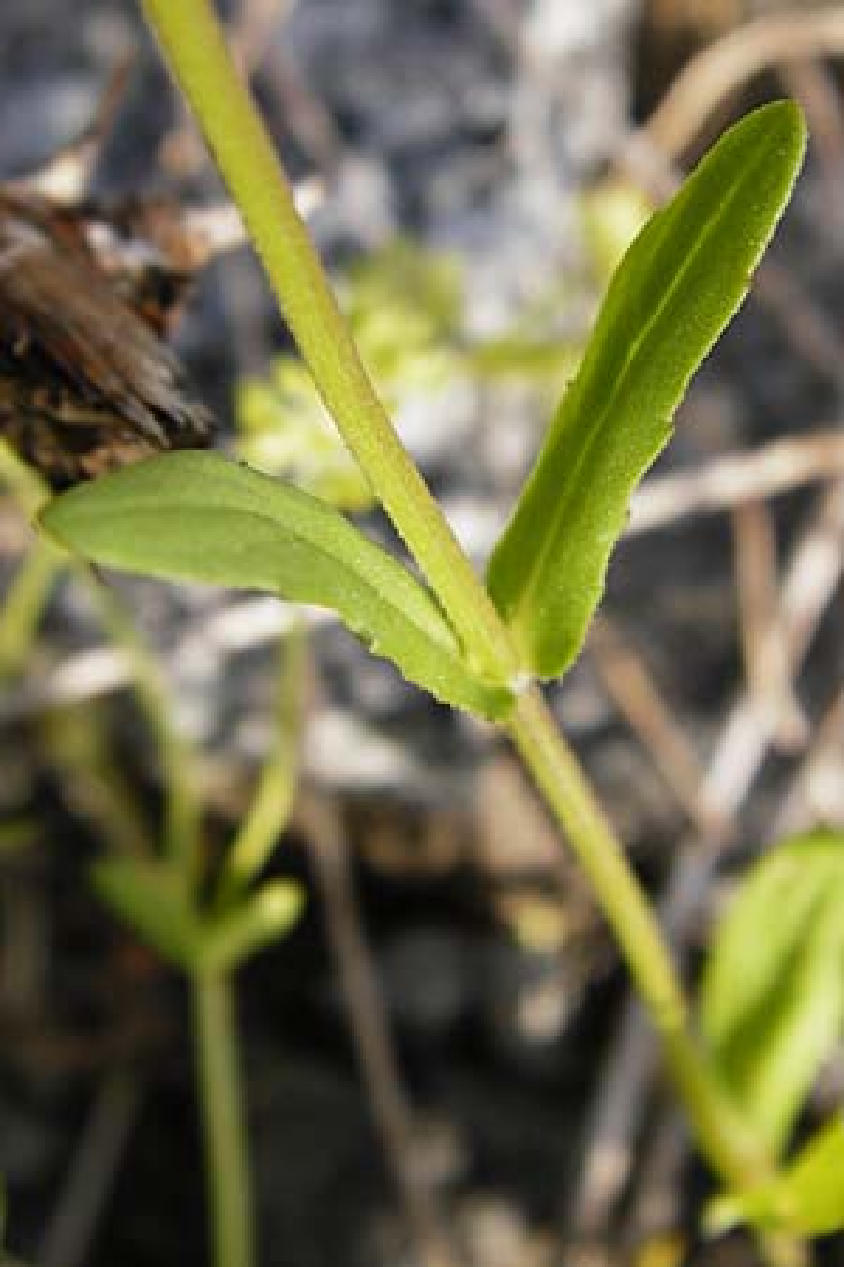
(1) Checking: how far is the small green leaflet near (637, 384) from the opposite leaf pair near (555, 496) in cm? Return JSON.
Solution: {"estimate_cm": 0.6}
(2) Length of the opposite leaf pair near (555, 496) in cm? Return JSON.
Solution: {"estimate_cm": 2.6}
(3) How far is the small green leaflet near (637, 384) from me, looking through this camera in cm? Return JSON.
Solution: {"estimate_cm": 9.1}
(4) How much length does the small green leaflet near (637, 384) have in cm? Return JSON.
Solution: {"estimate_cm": 2.0}
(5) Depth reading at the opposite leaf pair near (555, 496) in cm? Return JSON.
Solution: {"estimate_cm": 9.6}
